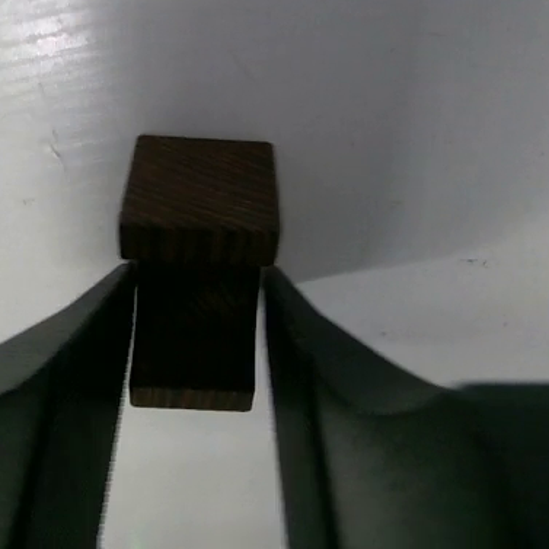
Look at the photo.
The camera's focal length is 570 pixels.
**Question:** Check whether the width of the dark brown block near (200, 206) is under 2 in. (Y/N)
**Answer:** Y

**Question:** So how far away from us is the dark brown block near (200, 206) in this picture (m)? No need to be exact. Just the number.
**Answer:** 0.11

